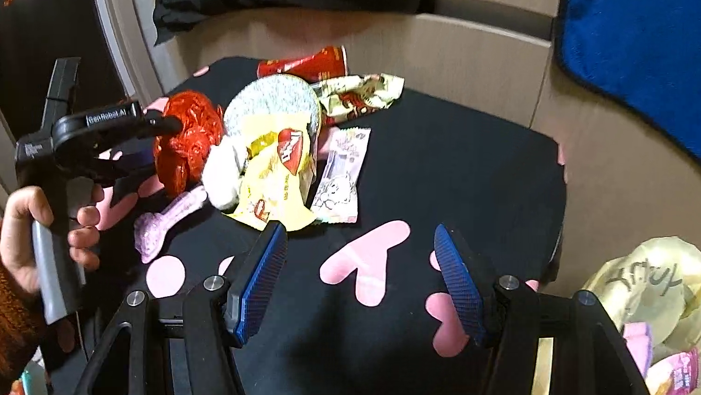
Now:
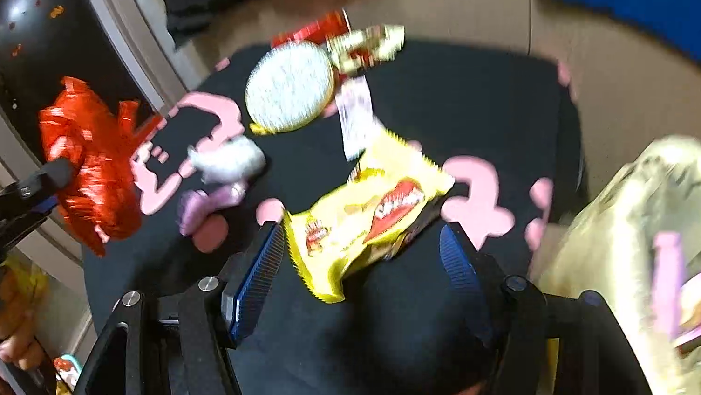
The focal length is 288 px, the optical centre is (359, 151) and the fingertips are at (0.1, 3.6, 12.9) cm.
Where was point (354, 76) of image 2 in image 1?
[343, 121]
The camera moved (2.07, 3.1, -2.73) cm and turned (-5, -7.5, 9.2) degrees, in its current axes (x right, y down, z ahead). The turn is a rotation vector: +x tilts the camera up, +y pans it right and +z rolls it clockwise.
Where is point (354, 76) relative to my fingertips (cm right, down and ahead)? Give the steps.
Match in image 1: (343, 121)
Lens distortion: small
Without the rotation = (343, 121) rotated by (5, 7.5, -9.2) degrees = (374, 95)
Shift in x = 374 - 354 = 20 px
Pixels from centre = 374 - 359 = 15 px
Depth = (focal length * move right - pixels from centre * move ahead) / shift = (288 * 2.07 - 15 * (-2.73)) / 20 = (596.16 - (-40.95)) / 20 = 637.11 / 20 = 31.9 cm
Right of the camera ≈ -0.7 cm
Down from the camera ≈ -8.4 cm
Offset = (right, down, depth) - fingertips = (-0.7, -8.4, 31.9) - (0.1, 3.6, 12.9) = (-0.8, -12.0, 19.0) cm
Between the fingers? no
